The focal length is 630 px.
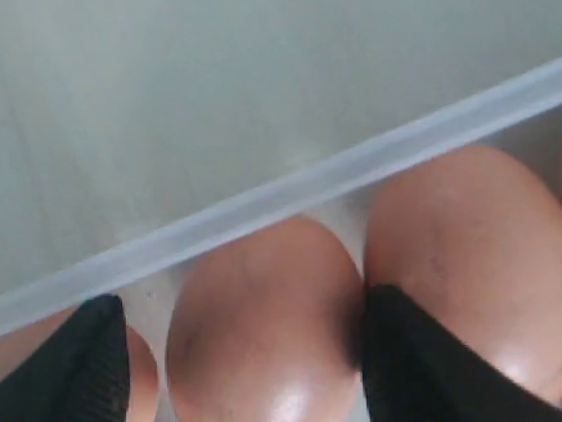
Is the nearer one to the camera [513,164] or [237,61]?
[513,164]

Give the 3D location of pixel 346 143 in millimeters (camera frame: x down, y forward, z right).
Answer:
(-17, 162, 17)

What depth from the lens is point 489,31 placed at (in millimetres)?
158

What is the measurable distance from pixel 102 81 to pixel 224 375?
82mm

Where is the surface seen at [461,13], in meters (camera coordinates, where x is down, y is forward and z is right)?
(-0.049, 0.157, 0.044)

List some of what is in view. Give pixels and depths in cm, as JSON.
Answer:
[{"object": "box wall", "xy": [253, 211], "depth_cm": 16.4}]

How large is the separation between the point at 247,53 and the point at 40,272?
79 mm

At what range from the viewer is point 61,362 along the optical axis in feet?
0.296

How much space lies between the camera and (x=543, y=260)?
11.8cm

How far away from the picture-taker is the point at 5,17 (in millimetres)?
157

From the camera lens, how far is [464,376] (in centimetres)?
8.8

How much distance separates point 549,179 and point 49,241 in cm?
12.8

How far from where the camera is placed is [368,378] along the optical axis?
119mm

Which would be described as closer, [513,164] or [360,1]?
[513,164]

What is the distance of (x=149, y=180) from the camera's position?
163 mm

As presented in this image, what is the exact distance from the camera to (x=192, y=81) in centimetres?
15.9

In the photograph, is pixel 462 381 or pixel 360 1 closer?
pixel 462 381
